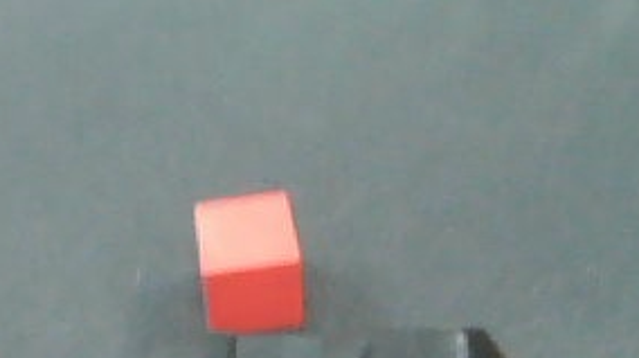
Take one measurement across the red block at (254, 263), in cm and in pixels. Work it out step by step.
Physical size ≈ 3.7 cm
Edge pixels: (198, 271), (303, 258)
Apparent size = √((303 − 198)² + (271 − 258)²) = 106 px
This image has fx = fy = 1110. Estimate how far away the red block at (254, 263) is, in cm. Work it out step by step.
Distance = focal length × physical size ÷ apparent size = 1110 × 3.7 ÷ 106 = 38.7 cm
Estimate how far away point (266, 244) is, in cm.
40.2
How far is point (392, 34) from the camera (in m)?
0.580
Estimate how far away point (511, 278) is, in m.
0.430
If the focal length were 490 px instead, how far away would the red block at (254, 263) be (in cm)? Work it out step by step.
Distance = focal length × physical size ÷ apparent size = 490 × 3.7 ÷ 106 = 17.1 cm
